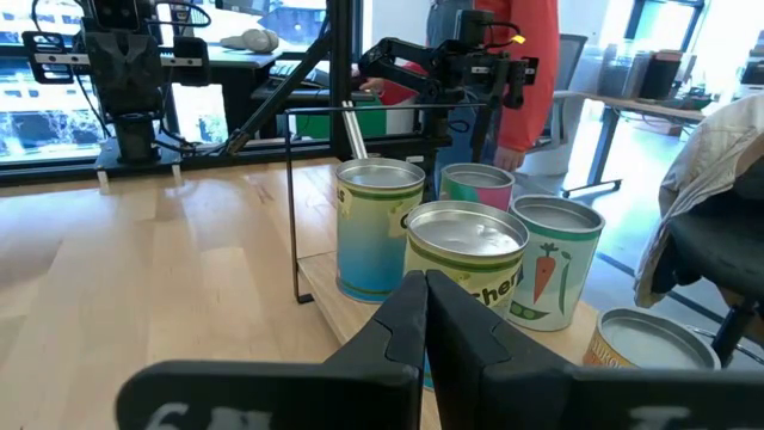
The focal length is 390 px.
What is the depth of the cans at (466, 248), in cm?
20.0
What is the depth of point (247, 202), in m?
0.581
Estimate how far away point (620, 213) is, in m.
2.710
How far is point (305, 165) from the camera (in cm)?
75.6
